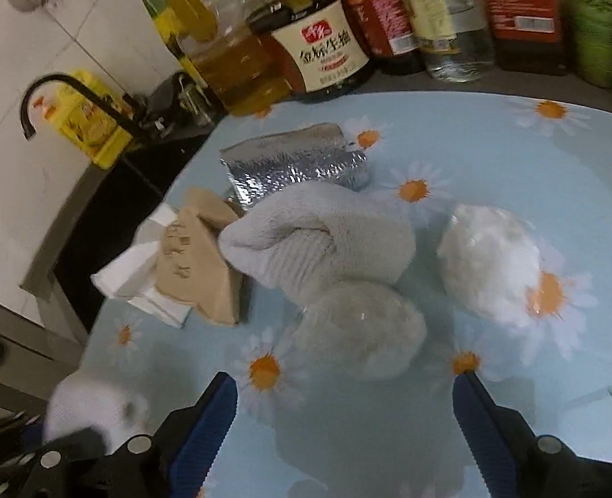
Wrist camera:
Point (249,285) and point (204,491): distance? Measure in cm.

14.5 cm

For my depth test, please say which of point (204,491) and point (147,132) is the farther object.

Point (147,132)

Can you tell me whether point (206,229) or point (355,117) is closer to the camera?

Point (206,229)

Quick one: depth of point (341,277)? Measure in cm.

15.8 cm

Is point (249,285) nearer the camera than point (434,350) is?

No

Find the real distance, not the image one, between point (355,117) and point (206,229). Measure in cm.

17.7 cm

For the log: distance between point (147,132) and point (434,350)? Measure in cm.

69.7 cm

